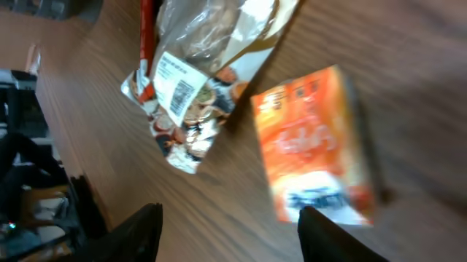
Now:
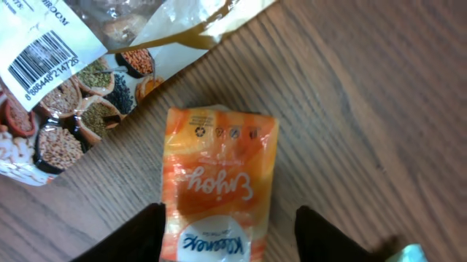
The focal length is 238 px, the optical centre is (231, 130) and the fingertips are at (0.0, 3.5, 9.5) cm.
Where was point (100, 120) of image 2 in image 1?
[214, 120]
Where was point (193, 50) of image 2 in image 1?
[262, 52]
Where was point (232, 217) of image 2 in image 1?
[325, 172]
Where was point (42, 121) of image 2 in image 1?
[186, 130]
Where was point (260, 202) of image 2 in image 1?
[343, 147]
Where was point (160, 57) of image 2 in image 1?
[239, 67]
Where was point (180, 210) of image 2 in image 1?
[279, 173]
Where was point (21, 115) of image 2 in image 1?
[178, 131]
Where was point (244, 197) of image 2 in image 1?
[328, 148]
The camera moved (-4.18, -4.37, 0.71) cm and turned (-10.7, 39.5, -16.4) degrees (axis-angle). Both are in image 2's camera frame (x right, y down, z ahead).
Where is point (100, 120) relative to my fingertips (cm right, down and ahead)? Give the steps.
Match in image 1: (214, 120)
Lens distortion: small
Corrected for the turn = (214, 120) rotated by (10.7, -39.5, 16.4) degrees = (17, 24)
Disparity in y = 24 - 120 = -96 px
Pixels from centre = 24 - 130 = -106 px
Depth = (focal length * move down - pixels from centre * move ahead) / disparity = (238 * (-4.37) - (-106) * 0.71) / (-96) = (-1040.06 - (-75.26)) / (-96) = -964.8 / (-96) = 10.0 cm
Right of the camera = (x - centre x) * depth / focal length = (100 - 231) * 10.0 / 238 = -5.5 cm
Down from the camera = (y - centre y) * depth / focal length = (120 - 130) * 10.0 / 238 = -0.4 cm
Offset = (right, down, depth) - fingertips = (-5.5, -0.4, 10.0) - (0.0, 3.5, 9.5) = (-5.5, -3.9, 0.5) cm
Would the fingertips close on that exact spot? no
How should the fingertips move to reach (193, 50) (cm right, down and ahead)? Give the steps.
Match in image 1: (262, 52)
Lens distortion: small
Corrected for the turn = (262, 52) rotated by (10.7, -39.5, 16.4) degrees = (115, -29)
Disparity in y = -29 - 50 = -79 px
Pixels from centre = -29 - 130 = -159 px
Depth = (focal length * move down - pixels from centre * move ahead) / disparity = (238 * (-4.37) - (-159) * 0.71) / (-79) = (-1040.06 - (-112.89)) / (-79) = -927.17 / (-79) = 11.7 cm
Right of the camera = (x - centre x) * depth / focal length = (193 - 231) * 11.7 / 238 = -1.9 cm
Down from the camera = (y - centre y) * depth / focal length = (50 - 130) * 11.7 / 238 = -3.9 cm
Offset = (right, down, depth) - fingertips = (-1.9, -3.9, 11.7) - (0.0, 3.5, 9.5) = (-1.9, -7.4, 2.2) cm
Would the fingertips close on that exact spot? no
